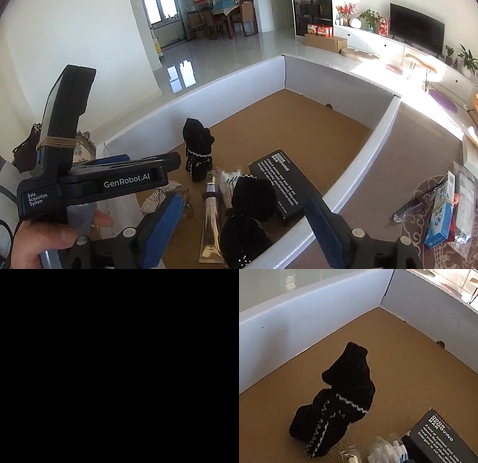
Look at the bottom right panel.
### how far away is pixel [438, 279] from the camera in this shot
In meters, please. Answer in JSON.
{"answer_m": 2.622}

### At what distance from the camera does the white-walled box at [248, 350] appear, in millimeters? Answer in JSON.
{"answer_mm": 203}

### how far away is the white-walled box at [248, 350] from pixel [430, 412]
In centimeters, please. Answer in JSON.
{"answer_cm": 20.7}

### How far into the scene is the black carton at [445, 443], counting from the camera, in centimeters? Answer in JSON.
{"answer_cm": 22.8}

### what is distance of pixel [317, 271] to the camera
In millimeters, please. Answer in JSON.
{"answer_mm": 1977}

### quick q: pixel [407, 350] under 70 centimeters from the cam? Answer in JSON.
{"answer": true}

